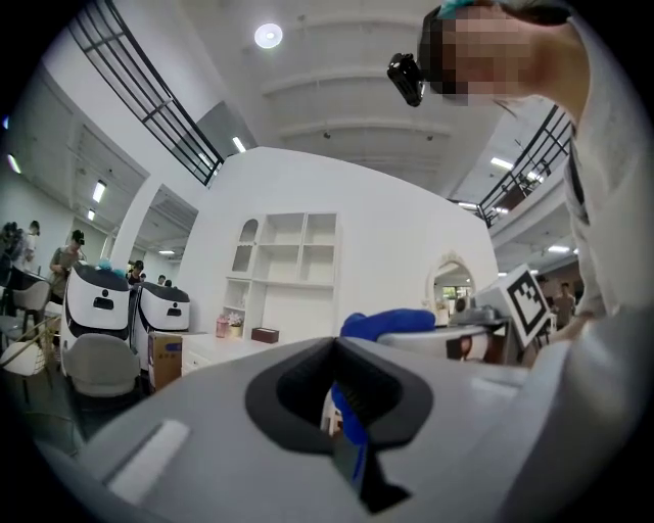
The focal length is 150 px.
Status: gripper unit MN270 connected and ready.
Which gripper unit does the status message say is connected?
The status message says gripper unit MN270 is connected.
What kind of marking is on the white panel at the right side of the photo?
A black and white square marker pattern
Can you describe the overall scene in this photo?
A fisheye view shows a large, bright indoor space with white walls, a high ceiling and dark railings on an upper level. A dark gripper is at the front, with a white shelving unit, chairs and white machines beyond it. A person wearing a head-mounted device stands close by on the right, and other people are in the background.
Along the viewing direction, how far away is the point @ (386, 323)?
The camera sees the point @ (386, 323) at a depth of 0.14m.
